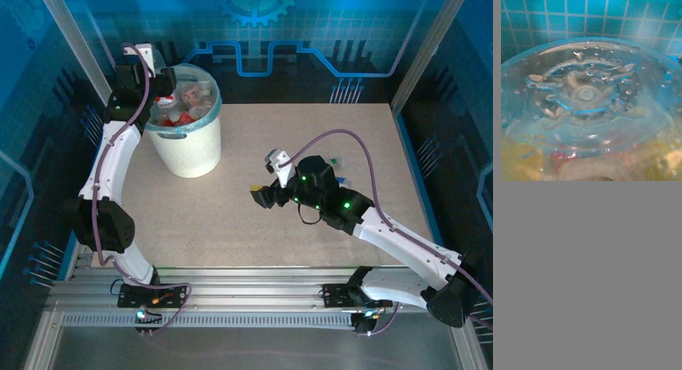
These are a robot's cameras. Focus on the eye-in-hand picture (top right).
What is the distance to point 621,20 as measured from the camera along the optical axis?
28.8cm

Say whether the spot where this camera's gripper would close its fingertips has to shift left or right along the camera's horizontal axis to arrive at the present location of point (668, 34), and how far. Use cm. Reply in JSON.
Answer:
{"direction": "right", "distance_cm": 16.2}

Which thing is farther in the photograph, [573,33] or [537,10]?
[573,33]

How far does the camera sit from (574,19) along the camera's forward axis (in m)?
0.285

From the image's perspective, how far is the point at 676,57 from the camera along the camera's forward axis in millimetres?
346

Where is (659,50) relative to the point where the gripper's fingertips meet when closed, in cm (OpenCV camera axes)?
(15.4, -12.4, 24.0)

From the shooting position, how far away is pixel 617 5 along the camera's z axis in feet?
0.885

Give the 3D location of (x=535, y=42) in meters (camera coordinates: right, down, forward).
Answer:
(-0.123, -0.104, 0.316)

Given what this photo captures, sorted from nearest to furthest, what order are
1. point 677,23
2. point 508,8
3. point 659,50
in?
point 508,8, point 677,23, point 659,50

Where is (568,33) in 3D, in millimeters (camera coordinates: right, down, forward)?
(-48, -118, 304)

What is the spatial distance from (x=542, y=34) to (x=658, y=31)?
240mm

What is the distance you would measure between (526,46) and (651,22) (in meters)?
0.269

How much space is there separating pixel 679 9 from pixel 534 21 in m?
0.278

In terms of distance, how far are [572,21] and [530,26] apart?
8.7 cm

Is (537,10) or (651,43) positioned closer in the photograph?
(537,10)

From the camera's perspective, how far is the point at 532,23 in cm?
28.8

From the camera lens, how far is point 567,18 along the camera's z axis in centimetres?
28.4

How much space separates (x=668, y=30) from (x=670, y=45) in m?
0.038

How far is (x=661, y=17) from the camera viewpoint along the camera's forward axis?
28.4 centimetres

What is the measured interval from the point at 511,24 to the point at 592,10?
0.164 meters

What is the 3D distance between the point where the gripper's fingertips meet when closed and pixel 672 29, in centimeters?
31.1

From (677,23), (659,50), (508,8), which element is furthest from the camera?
(659,50)

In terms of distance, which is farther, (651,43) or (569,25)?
(651,43)

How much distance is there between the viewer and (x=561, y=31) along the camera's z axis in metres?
0.301

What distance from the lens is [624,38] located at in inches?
12.32

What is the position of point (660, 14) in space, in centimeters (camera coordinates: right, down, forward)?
(13.3, -14.6, 28.1)
